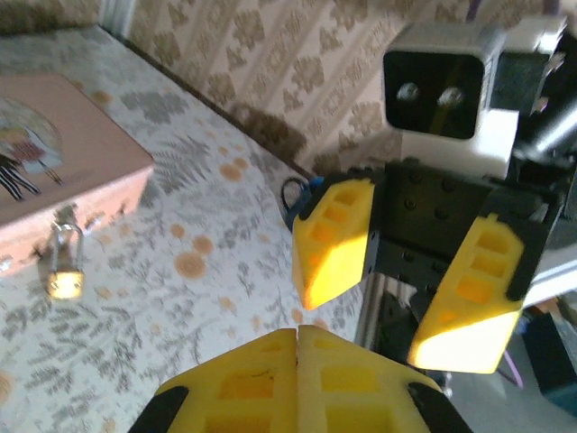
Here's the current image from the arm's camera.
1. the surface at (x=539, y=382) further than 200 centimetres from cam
nope
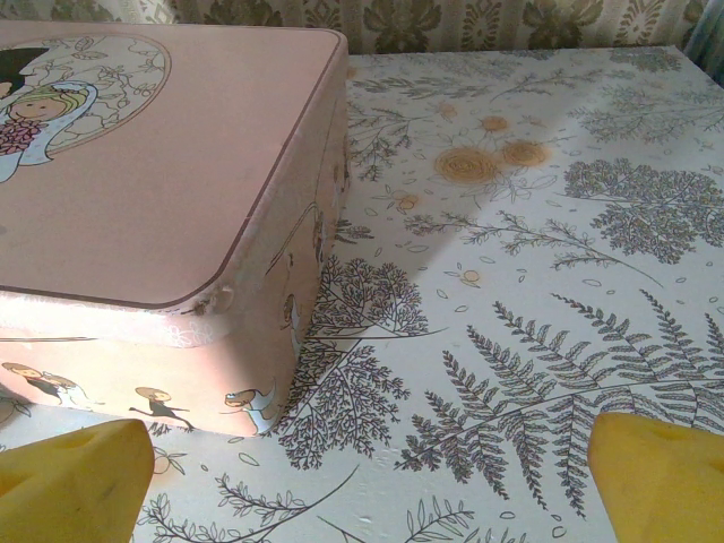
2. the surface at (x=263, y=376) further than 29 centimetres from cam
nope
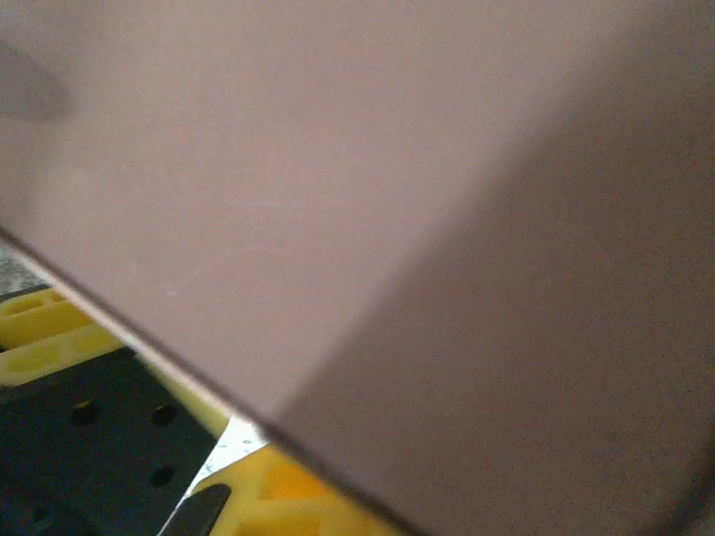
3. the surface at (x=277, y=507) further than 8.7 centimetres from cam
nope
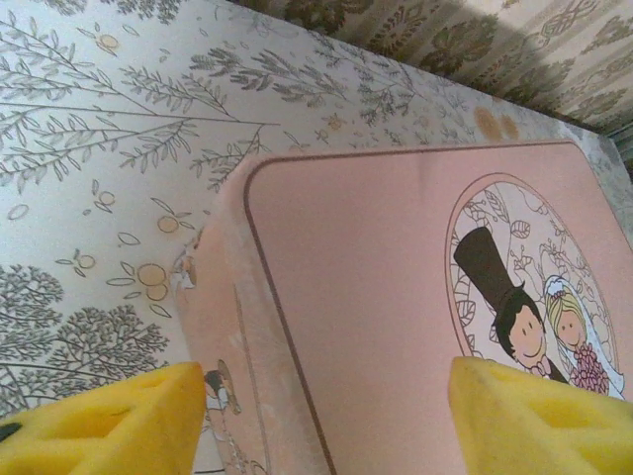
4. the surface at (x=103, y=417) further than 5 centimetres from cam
yep
